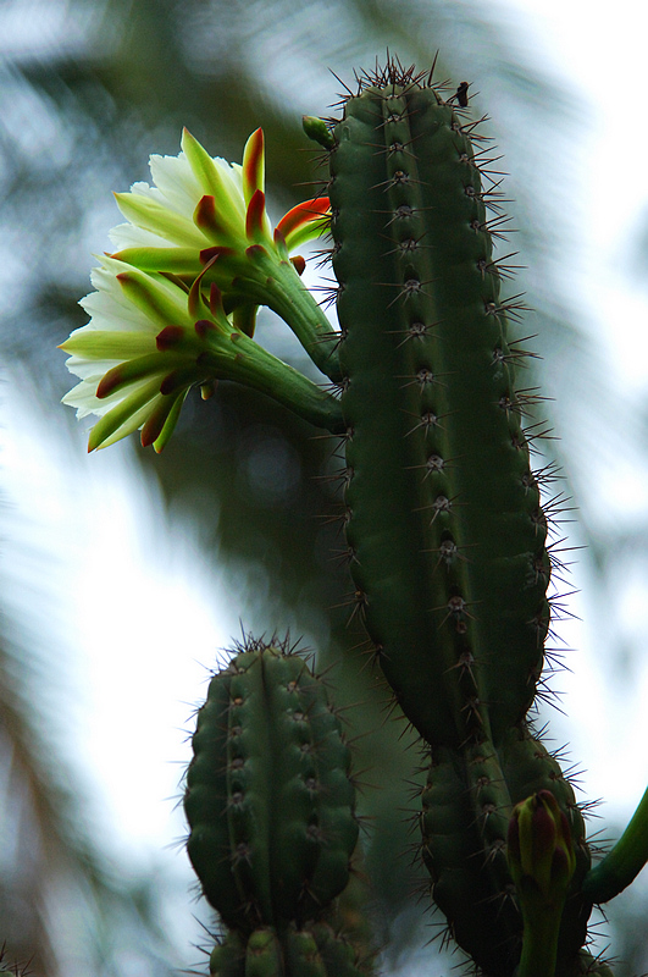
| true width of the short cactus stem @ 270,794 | 4.1 inches |
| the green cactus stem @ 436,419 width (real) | 3.8 inches |
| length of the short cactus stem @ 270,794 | 7.0 inches |
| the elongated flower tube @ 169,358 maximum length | 6.3 inches |
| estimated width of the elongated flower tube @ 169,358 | 4.3 inches |
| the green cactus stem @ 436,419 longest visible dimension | 14.2 inches |
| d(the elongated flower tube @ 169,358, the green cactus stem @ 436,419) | 6.6 inches |
